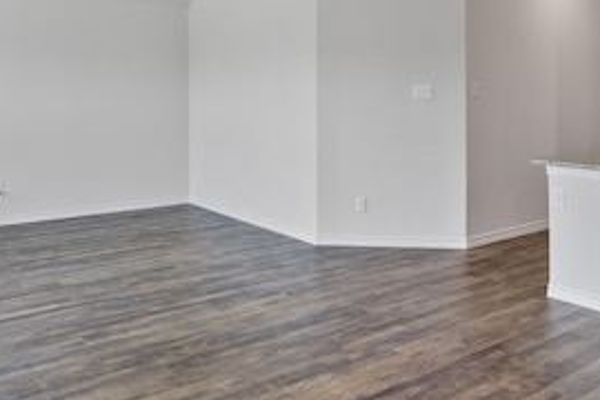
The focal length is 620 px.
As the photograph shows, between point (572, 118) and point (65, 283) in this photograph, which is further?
point (572, 118)

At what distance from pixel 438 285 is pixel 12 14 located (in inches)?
201

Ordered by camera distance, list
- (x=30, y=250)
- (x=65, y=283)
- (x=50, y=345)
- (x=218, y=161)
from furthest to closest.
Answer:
(x=218, y=161)
(x=30, y=250)
(x=65, y=283)
(x=50, y=345)

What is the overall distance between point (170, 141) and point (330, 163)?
9.60 ft

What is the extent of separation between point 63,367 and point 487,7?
4.04 meters

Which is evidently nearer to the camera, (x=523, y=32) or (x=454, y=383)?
(x=454, y=383)

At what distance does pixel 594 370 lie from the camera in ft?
9.78

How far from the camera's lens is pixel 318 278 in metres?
4.55

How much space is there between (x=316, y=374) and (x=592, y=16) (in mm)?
4864

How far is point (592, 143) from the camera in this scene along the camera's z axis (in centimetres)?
614

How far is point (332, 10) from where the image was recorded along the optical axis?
5107mm

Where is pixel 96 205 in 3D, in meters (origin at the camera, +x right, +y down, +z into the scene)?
(-2.21, 0.01, 7.28)

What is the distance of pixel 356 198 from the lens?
535 centimetres

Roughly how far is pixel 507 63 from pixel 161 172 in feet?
14.0

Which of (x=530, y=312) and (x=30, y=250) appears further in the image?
(x=30, y=250)

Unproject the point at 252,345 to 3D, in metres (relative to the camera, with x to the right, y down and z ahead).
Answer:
(-0.23, 0.74, 3.46)

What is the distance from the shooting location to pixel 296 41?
5.45m

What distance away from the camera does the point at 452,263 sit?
4.80 meters

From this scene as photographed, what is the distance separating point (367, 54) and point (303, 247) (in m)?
1.73

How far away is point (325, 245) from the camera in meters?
5.42

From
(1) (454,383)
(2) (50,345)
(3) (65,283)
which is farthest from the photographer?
(3) (65,283)

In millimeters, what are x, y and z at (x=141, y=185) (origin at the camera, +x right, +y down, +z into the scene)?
(-1801, -217, 7514)

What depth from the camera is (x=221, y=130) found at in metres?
6.98
